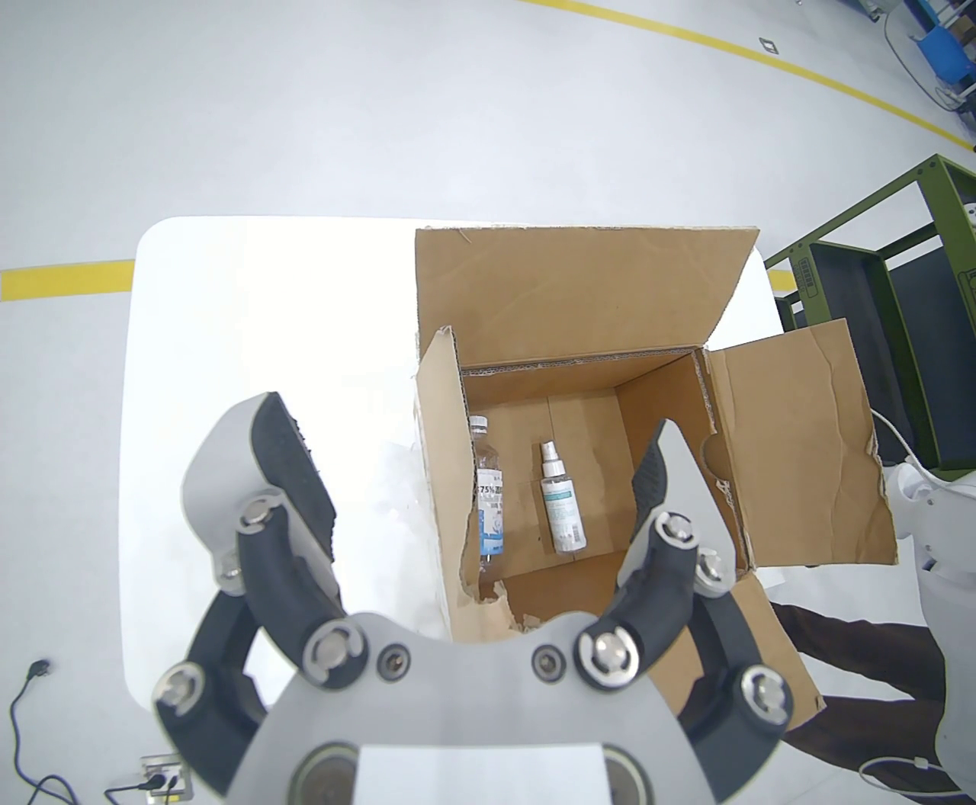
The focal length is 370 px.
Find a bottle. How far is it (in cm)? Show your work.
Position in the image: (560, 501)
Endpoints: (547, 442), (572, 552)
Span in the image = √((572 - 547)² + (552 - 442)²) = 113 px
Real span ≈ 13.7 cm
Depth = focal length × real span / span in the image = 370 × 13.7 / 113 = 44.9 cm
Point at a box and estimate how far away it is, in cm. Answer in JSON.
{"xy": [570, 336], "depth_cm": 33.0}
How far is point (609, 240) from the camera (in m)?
0.270
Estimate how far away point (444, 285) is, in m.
0.263
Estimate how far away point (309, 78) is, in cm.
124.9
